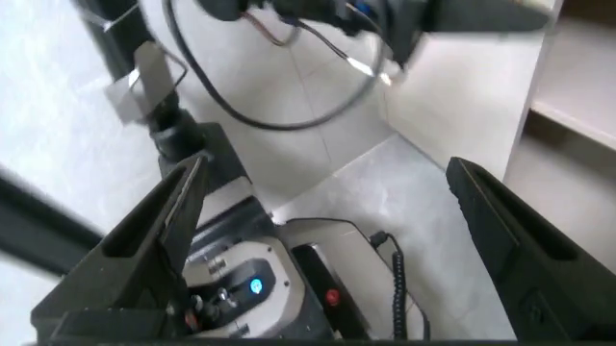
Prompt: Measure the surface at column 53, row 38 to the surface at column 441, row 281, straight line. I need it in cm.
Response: 91.9 cm

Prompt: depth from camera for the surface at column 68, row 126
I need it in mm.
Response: 566 mm

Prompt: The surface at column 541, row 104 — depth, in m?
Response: 0.463 m

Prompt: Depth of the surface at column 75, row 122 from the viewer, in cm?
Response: 56.7 cm

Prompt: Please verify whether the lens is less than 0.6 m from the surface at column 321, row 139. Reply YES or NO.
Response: NO

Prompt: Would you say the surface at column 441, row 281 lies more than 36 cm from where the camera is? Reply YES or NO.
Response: YES

